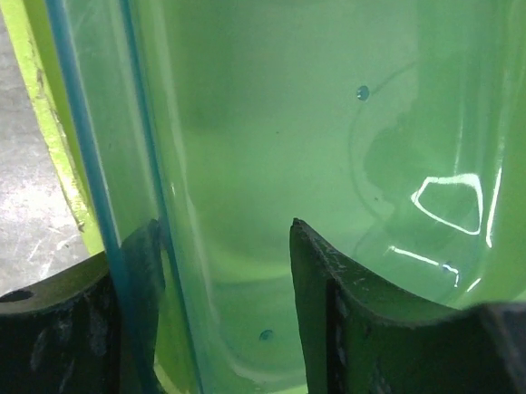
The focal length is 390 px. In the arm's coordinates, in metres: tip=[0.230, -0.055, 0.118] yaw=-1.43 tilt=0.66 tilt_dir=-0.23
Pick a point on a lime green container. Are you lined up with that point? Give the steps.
Lime green container: pixel (360, 95)
Going straight down, the gripper lands at: (193, 165)
Error right in the picture: about 0.109 m
Error up in the picture: about 0.041 m
Picture right, in the arm's axes = (cos(yaw), sin(yaw)) = (cos(-1.43), sin(-1.43)) = (0.140, -0.990)
Picture up, in the arm's axes = (-sin(yaw), cos(yaw)) = (0.990, 0.140)
Move = error right * picture right + error up * picture up = 0.109 * (0.140, -0.990) + 0.041 * (0.990, 0.140) = (0.056, -0.102) m
New position = tip + move = (0.230, -0.055) + (0.056, -0.102) = (0.286, -0.157) m
Length of the move = sqrt(0.056^2 + (-0.102)^2) = 0.116 m
Lined up (within 0.02 m)? 0.116 >= 0.02, so no
